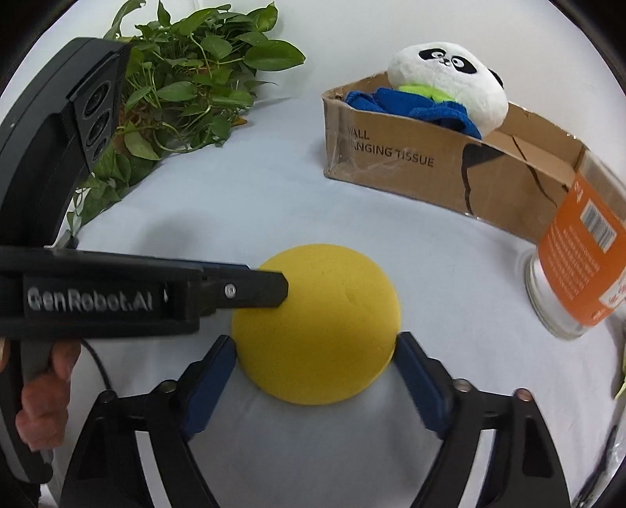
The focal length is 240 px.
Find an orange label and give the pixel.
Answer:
[579, 250]

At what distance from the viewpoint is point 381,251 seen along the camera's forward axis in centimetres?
16.7

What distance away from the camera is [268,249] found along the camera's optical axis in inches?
7.15

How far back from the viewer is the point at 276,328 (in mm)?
117

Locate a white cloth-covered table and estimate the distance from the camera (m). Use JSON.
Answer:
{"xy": [274, 203], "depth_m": 0.216}

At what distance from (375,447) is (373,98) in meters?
0.311

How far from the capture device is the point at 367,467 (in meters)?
0.087

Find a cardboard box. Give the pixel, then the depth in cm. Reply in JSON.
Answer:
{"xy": [411, 172], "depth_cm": 17.9}

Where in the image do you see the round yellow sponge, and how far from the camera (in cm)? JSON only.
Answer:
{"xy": [317, 328], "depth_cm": 11.5}

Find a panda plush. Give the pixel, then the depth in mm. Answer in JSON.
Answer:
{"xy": [450, 86], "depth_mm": 185}

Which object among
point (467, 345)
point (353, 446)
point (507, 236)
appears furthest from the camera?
point (507, 236)

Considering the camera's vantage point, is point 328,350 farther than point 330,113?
No

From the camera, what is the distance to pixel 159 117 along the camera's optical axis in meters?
0.296

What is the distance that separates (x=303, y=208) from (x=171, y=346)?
155 millimetres

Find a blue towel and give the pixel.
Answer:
(423, 104)

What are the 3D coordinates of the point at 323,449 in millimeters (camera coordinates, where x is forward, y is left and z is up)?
(95, -7, -89)

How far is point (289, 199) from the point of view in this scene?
21.7 cm

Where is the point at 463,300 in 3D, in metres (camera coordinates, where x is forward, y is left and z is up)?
(0.135, -0.101, -0.020)

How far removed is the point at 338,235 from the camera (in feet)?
0.596

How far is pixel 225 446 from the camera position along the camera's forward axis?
0.322 feet

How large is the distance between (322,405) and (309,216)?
145mm

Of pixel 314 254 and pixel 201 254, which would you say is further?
pixel 201 254

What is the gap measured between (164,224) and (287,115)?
0.314 meters
